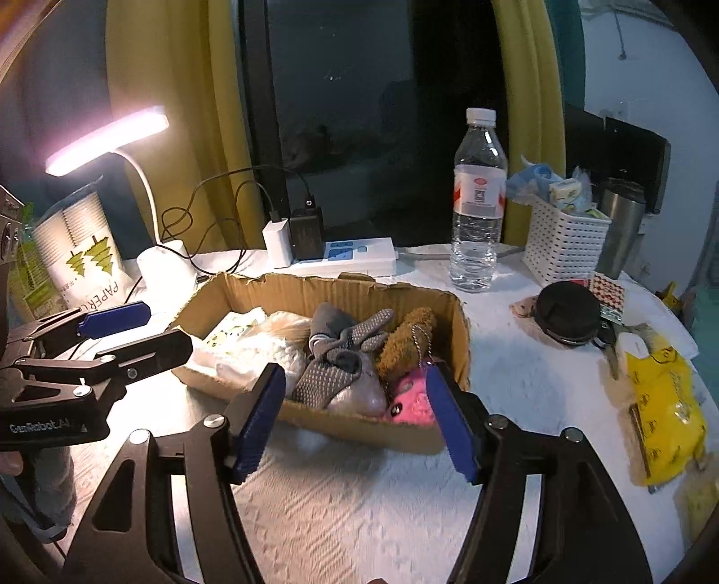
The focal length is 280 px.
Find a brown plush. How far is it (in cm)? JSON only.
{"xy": [409, 337], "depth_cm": 19.7}
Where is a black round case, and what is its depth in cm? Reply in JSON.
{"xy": [569, 315], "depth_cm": 22.6}
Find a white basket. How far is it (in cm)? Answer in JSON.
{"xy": [562, 243], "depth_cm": 27.4}
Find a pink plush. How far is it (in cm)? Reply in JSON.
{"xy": [411, 400], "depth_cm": 18.1}
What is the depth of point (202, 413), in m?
0.218
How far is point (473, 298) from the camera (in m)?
0.326
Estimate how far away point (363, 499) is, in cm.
15.7
